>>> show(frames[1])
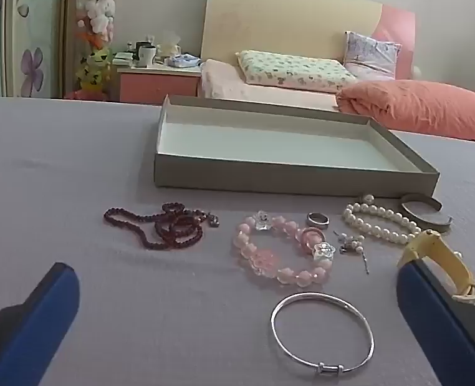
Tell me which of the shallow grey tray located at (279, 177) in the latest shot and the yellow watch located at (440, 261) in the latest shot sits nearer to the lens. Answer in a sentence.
I'd say the yellow watch.
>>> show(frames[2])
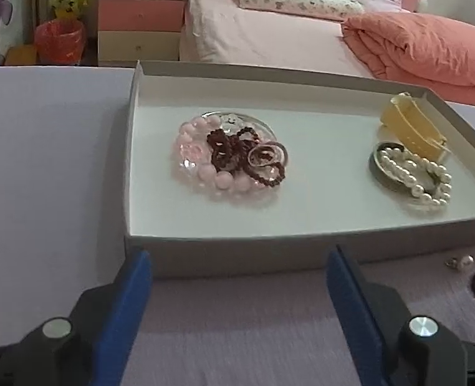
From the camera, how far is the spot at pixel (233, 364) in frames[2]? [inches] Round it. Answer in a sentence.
It's about 7 inches away.
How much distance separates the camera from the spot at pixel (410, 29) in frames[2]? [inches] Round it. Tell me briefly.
About 45 inches.
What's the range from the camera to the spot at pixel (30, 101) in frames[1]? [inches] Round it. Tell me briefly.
Somewhere near 21 inches.
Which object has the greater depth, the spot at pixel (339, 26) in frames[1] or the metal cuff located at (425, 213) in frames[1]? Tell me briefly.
Farther: the spot at pixel (339, 26) in frames[1]
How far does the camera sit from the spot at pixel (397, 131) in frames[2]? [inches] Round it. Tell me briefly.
13 inches or so.
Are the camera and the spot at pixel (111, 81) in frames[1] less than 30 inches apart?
no
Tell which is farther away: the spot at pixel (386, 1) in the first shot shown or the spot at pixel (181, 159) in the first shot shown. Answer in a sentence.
The spot at pixel (386, 1) in the first shot shown is deeper.
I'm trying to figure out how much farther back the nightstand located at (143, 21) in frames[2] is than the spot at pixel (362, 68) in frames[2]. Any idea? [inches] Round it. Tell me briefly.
By about 16 inches.
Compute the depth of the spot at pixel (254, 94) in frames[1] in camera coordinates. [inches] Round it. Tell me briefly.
Roughly 70 inches.
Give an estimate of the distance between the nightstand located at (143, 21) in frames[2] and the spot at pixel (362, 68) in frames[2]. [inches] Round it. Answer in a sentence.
It's about 43 inches.
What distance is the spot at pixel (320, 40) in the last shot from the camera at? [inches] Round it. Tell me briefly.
58 inches or so.
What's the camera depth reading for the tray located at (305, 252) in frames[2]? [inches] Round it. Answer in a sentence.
I'd estimate 8 inches.
